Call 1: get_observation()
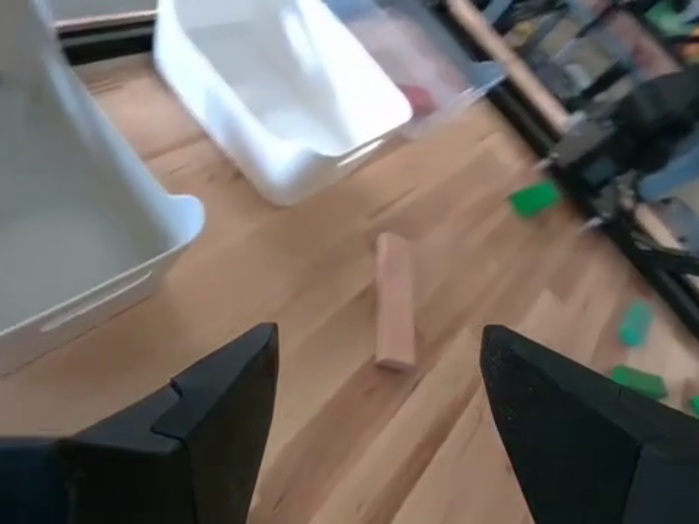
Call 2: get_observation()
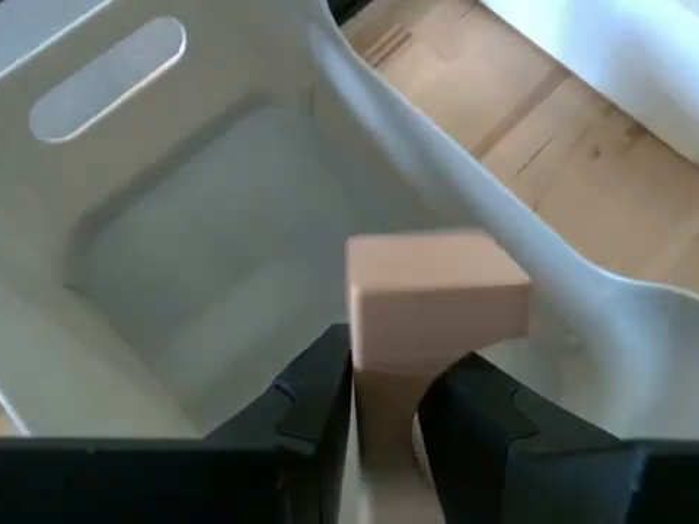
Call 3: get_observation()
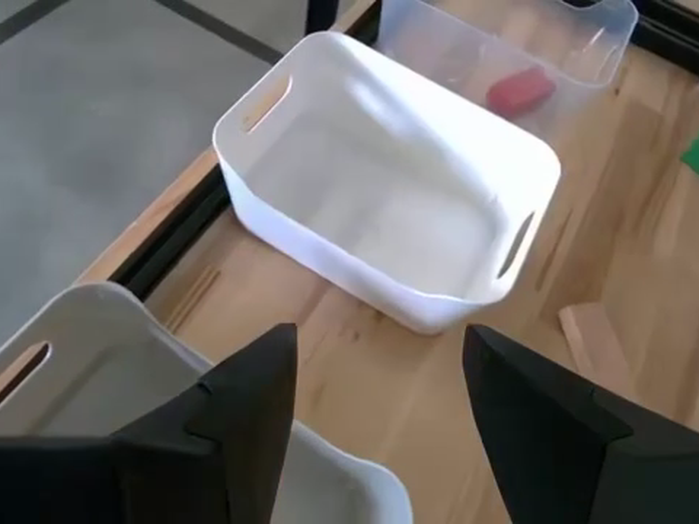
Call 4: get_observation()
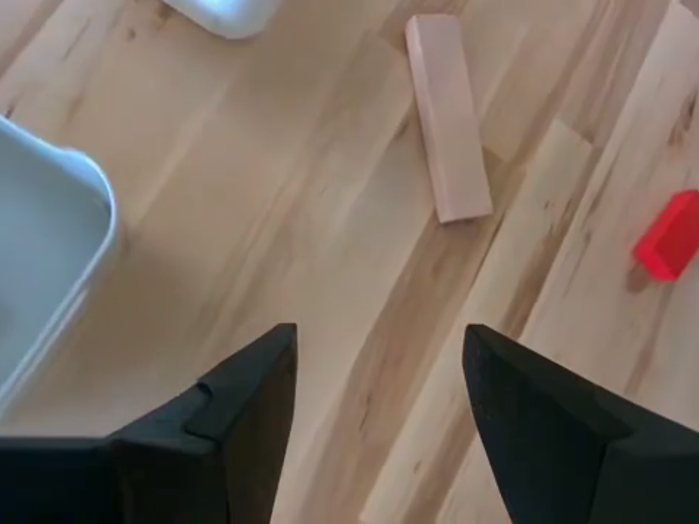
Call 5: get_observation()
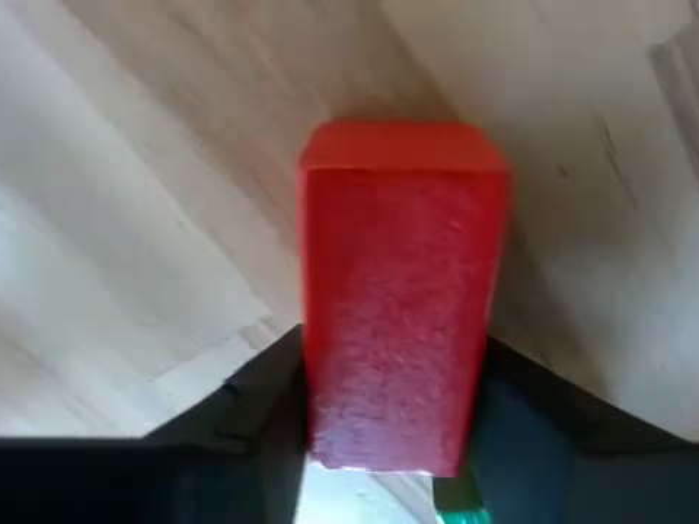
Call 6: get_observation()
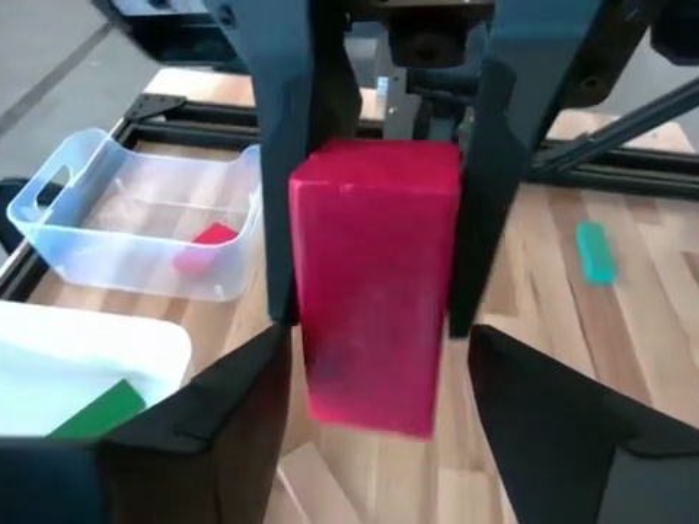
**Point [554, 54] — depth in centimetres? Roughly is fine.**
10

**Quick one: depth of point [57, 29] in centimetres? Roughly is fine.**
281

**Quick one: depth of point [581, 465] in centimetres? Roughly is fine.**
7

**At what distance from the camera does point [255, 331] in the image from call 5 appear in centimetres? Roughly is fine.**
12

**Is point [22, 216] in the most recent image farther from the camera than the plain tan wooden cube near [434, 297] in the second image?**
Yep

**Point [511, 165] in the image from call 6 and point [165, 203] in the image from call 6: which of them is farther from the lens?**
point [165, 203] in the image from call 6

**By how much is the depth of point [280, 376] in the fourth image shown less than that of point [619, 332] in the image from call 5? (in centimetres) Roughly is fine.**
3

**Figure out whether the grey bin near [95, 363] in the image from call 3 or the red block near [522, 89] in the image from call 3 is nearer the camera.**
grey bin

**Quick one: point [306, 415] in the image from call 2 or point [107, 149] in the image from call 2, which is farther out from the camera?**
point [107, 149] in the image from call 2

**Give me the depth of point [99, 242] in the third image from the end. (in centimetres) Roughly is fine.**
23

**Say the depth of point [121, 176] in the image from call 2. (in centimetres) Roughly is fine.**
19

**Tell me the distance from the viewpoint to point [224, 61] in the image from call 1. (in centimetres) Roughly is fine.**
44

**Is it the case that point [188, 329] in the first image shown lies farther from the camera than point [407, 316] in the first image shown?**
Nope

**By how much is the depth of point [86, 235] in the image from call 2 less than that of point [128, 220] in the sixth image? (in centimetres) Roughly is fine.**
29

